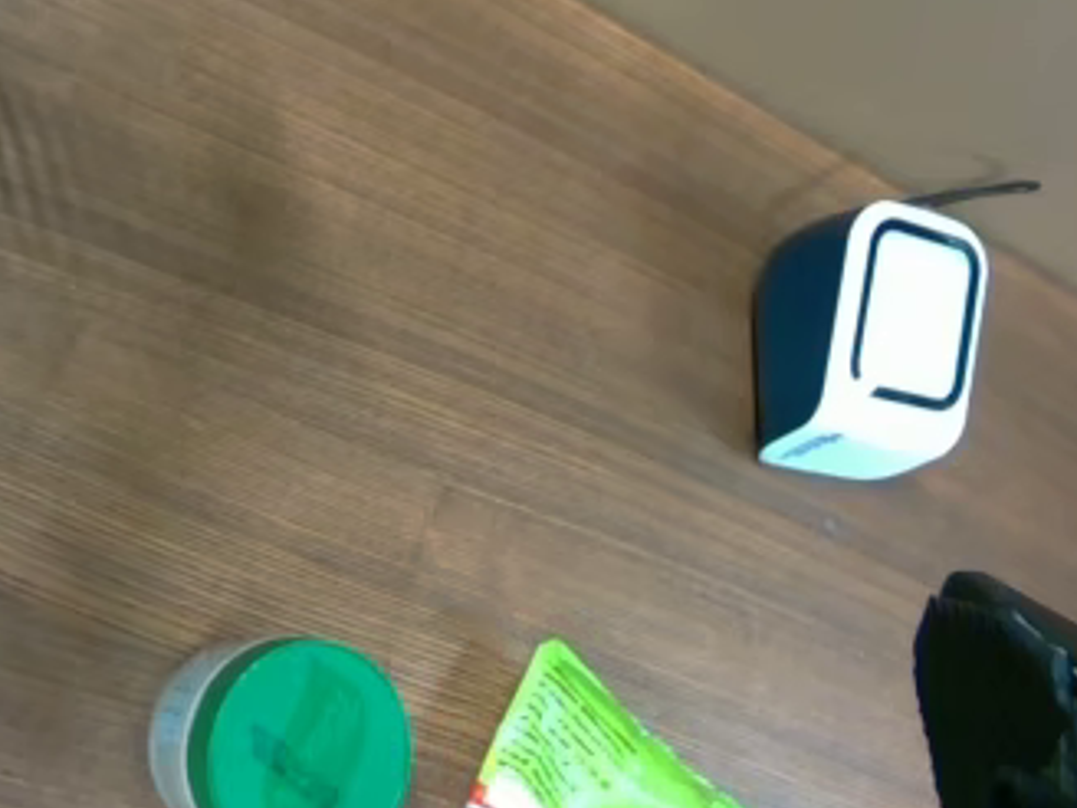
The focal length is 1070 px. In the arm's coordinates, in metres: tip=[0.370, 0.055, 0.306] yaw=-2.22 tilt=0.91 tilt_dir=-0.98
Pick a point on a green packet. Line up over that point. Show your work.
Green packet: pixel (582, 780)
Where the gripper would land: (27, 668)
Gap right in the picture ≈ 0.211 m
Gap up in the picture ≈ -0.037 m
Picture right, in the arm's axes = (cos(yaw), sin(yaw)) = (cos(-2.22), sin(-2.22)) = (-0.605, -0.797)
Picture up, in the arm's axes = (-sin(yaw), cos(yaw)) = (0.797, -0.605)
Move = gap right × picture right + gap up × picture up = 0.211 × (-0.605, -0.797) + (-0.037) × (0.797, -0.605) = (-0.157, -0.146) m
Goal = tip + move = (0.370, 0.055) + (-0.157, -0.146) = (0.213, -0.091) m
Length of the move = √((-0.157)² + (-0.146)²) = 0.214 m
Already lined up (within 0.02 m)? 0.214 ≥ 0.02, so no
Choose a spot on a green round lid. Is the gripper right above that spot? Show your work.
Green round lid: pixel (300, 743)
Where the gripper would land: (27, 668)
Gap right in the picture ≈ 0.074 m
Gap up in the picture ≈ -0.020 m
Picture right, in the arm's axes = (cos(yaw), sin(yaw)) = (cos(-2.22), sin(-2.22)) = (-0.605, -0.797)
Picture up, in the arm's axes = (-sin(yaw), cos(yaw)) = (0.797, -0.605)
Move = gap right × picture right + gap up × picture up = 0.074 × (-0.605, -0.797) + (-0.020) × (0.797, -0.605) = (-0.061, -0.047) m
Goal = tip + move = (0.370, 0.055) + (-0.061, -0.047) = (0.309, 0.008) m
Length of the move = √((-0.061)² + (-0.047)²) = 0.077 m
Lined up (within 0.02 m)? 0.077 ≥ 0.02, so no
